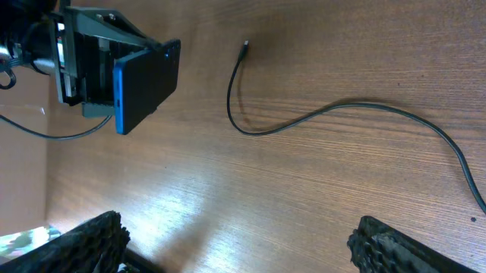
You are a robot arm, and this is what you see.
(1) How much higher or lower than the tool line is the phone, as seen by the wrist camera? (Unit: mm)
Solution: Up: 27 millimetres
(2) How much farther forward along the gripper's pointing direction is the phone than the fingertips? (Unit: mm)
Solution: 186 millimetres
(3) If the gripper were to line up with the phone, would it shift left or right?
Solution: Left
